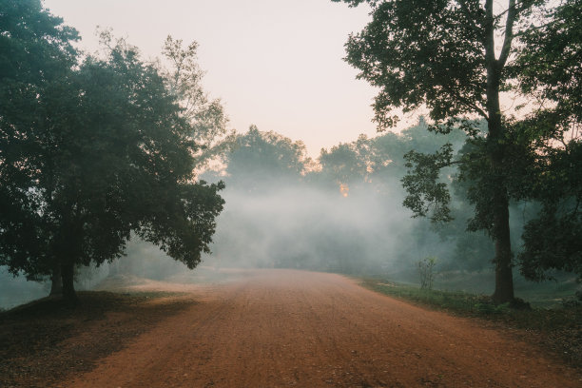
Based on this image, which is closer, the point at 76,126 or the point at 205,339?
the point at 205,339

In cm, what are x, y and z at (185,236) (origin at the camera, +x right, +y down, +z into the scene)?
(-457, 184, 1429)

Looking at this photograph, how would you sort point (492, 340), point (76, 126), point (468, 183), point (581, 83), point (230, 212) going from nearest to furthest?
point (492, 340)
point (581, 83)
point (76, 126)
point (468, 183)
point (230, 212)

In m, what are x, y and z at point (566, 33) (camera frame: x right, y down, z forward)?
(7.90, -4.60, 9.44)

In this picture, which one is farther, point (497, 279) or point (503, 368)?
point (497, 279)

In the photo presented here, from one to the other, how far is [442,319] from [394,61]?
34.1 ft

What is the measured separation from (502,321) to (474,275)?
89.9 feet

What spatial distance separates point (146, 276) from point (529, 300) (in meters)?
36.5

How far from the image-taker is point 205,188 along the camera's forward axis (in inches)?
597

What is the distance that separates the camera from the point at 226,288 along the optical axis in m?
20.0

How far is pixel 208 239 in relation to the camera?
610 inches

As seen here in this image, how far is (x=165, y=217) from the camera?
46.6ft

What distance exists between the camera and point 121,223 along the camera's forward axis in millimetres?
14195

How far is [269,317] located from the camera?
1017 centimetres

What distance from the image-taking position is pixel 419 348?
6.80m

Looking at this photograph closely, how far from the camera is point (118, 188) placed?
13.6 m

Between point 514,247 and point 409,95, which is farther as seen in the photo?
point 514,247

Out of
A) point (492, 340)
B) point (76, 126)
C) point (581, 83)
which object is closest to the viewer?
point (492, 340)

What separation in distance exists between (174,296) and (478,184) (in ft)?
50.5

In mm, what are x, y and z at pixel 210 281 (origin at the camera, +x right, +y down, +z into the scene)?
(-6663, 7294, 27266)

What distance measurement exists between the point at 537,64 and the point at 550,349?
7240 millimetres

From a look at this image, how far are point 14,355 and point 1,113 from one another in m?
8.48

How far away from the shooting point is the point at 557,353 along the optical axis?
668 centimetres
